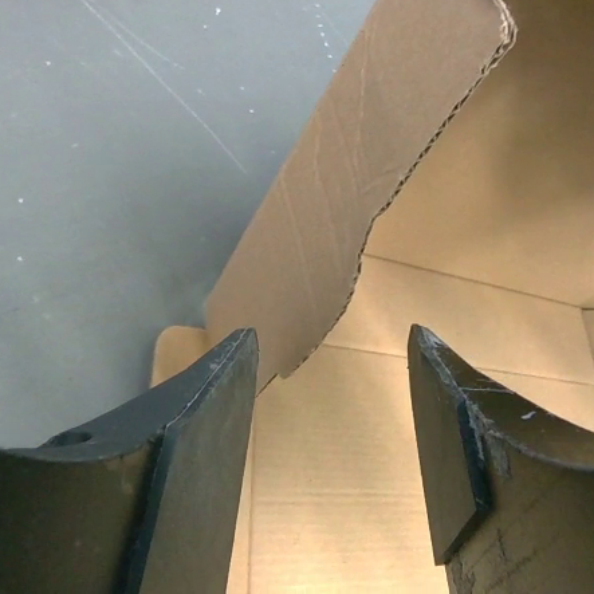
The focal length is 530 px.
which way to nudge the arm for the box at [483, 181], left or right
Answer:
right
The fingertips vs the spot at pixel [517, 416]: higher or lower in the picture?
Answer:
higher
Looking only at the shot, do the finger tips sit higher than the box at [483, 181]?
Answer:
no
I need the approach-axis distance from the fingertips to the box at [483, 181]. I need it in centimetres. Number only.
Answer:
12.5
